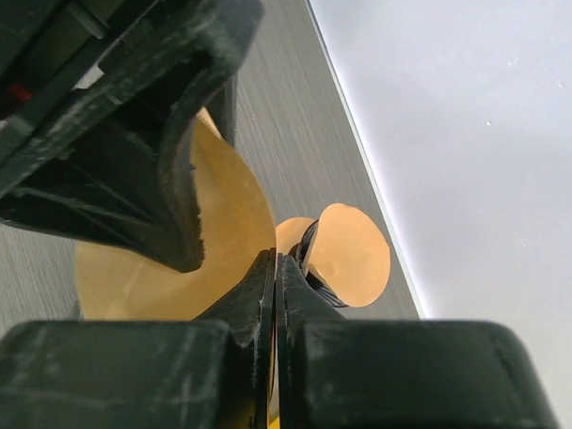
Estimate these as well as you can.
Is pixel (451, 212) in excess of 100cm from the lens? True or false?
false
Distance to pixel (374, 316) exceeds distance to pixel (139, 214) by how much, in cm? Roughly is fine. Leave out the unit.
54
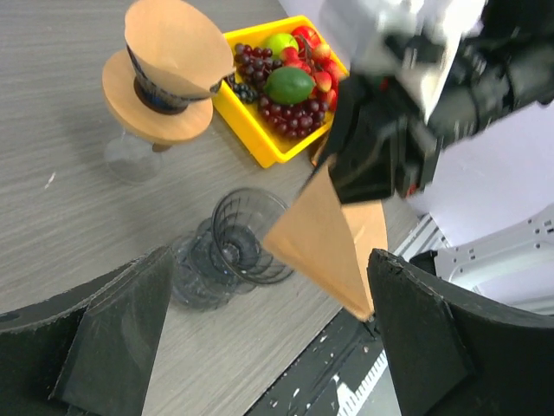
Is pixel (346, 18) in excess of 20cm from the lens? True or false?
false
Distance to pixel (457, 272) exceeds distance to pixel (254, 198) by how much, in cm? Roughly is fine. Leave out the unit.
14
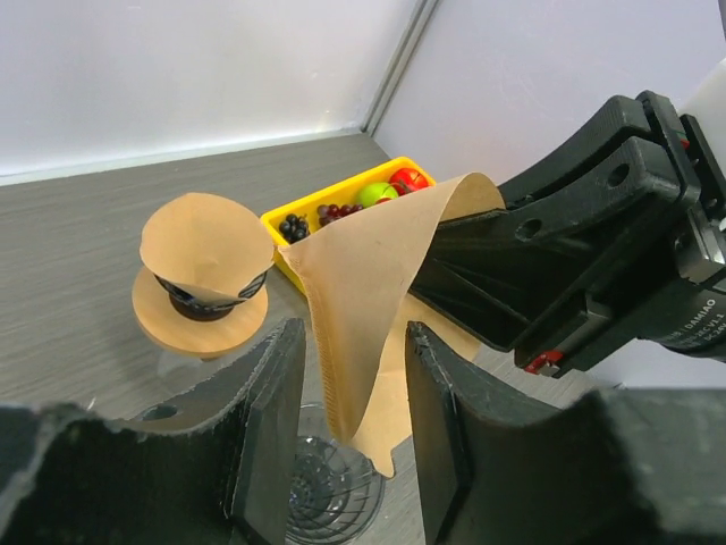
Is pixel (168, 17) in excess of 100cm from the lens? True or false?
false
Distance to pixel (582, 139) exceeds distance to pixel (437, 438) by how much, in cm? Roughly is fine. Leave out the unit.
7
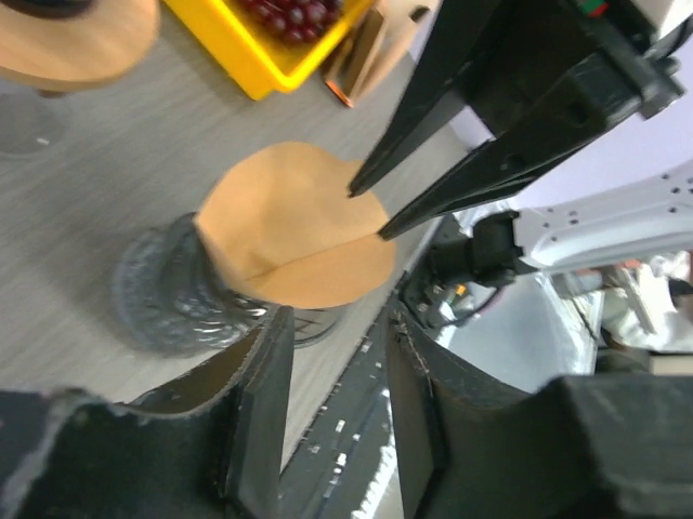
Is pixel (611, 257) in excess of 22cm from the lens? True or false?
true
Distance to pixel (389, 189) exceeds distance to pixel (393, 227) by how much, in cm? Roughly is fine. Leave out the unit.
38
